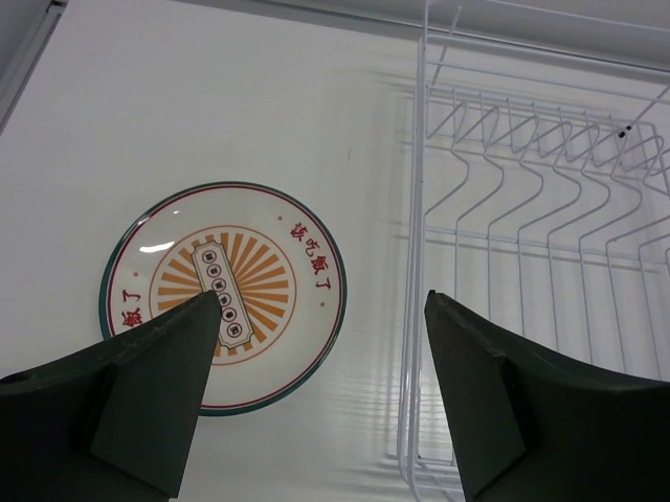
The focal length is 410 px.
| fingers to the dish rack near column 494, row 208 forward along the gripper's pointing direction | 22.4 cm |
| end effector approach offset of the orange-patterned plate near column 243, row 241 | 16.7 cm |
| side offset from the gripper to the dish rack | 17.0 cm to the right |
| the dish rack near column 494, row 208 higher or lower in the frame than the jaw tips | higher |
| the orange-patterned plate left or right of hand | left |
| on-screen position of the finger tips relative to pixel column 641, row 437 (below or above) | above |
